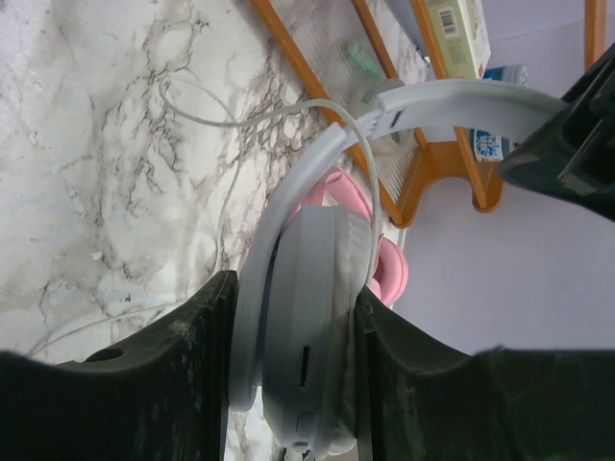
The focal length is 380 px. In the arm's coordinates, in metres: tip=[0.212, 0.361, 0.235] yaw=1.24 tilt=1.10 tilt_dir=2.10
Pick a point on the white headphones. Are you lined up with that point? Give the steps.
White headphones: pixel (306, 268)
Going straight down, the gripper lands at: (74, 240)
Offset right in the picture ≈ -0.026 m, ignoring height (the point only appears right of the landing spot because of the viewpoint)
Offset up in the picture ≈ 0.013 m, ignoring height (the point only appears below the landing spot because of the viewpoint)
Picture right, in the arm's axes = (cos(yaw), sin(yaw)) = (cos(1.24), sin(1.24)) = (0.325, 0.946)
Picture up, in the arm's axes = (-sin(yaw), cos(yaw)) = (-0.946, 0.325)
Move = offset right × picture right + offset up × picture up = -0.026 × (0.325, 0.946) + 0.013 × (-0.946, 0.325) = (-0.021, -0.020) m
Target = tip + move = (0.212, 0.361) + (-0.021, -0.020) = (0.191, 0.341) m
Length of the move = √((-0.021)² + (-0.020)²) = 0.029 m
Lined up (within 0.02 m)? 0.029 ≥ 0.02, so no
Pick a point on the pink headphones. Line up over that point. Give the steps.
Pink headphones: pixel (389, 280)
Going straight down, the gripper lands at: (74, 240)
Offset right in the picture ≈ 0.334 m
Offset up in the picture ≈ -0.086 m
Picture right, in the arm's axes = (cos(yaw), sin(yaw)) = (cos(1.24), sin(1.24)) = (0.325, 0.946)
Picture up, in the arm's axes = (-sin(yaw), cos(yaw)) = (-0.946, 0.325)
Move = offset right × picture right + offset up × picture up = 0.334 × (0.325, 0.946) + (-0.086) × (-0.946, 0.325) = (0.190, 0.288) m
Target = tip + move = (0.212, 0.361) + (0.190, 0.288) = (0.402, 0.649) m
Length of the move = √(0.190² + 0.288²) = 0.345 m
Lined up to begin with (within 0.02 m)? 0.345 ≥ 0.02, so no
